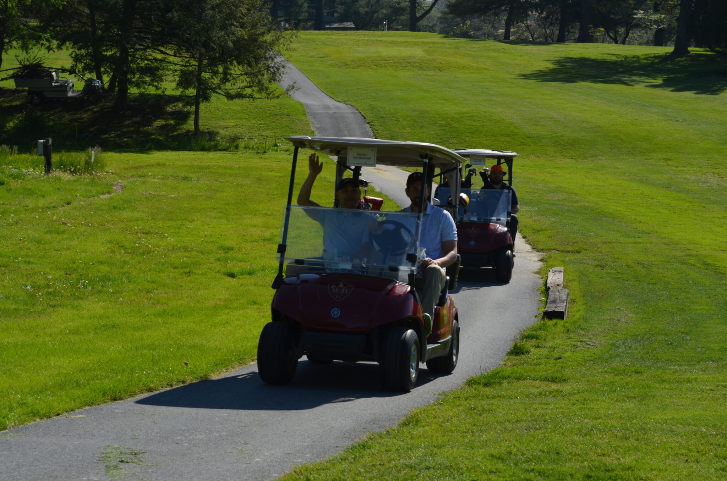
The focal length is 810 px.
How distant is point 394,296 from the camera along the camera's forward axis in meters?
7.12

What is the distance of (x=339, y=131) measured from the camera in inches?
1818

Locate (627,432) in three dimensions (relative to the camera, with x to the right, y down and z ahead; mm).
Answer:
(1678, 1222, 5152)

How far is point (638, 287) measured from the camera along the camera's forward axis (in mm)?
13773

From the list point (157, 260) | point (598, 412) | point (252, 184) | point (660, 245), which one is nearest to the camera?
point (598, 412)

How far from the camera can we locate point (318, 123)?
48.5 metres

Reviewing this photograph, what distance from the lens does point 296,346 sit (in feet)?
24.1

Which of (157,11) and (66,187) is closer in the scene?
(66,187)

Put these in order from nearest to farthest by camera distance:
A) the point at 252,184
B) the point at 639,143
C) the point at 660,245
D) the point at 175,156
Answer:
the point at 660,245 → the point at 252,184 → the point at 175,156 → the point at 639,143

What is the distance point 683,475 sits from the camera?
13.8ft

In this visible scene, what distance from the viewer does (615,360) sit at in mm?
8633

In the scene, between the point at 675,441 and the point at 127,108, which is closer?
the point at 675,441

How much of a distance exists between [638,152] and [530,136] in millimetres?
5966

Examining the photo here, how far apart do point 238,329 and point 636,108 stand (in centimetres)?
5177

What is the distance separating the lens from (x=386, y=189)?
1115 inches

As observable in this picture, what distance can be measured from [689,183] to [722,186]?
4.20ft

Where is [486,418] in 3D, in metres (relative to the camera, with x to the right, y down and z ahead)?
(0.89, 1.30, 5.89)

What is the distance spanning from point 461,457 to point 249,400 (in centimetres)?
253

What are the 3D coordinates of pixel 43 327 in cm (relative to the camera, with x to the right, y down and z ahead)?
(-395, 107, 1000)

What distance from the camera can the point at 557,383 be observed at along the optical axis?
24.9 ft

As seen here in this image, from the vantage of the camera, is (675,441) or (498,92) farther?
(498,92)

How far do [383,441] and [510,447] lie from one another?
895 millimetres

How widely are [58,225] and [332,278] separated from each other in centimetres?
1159
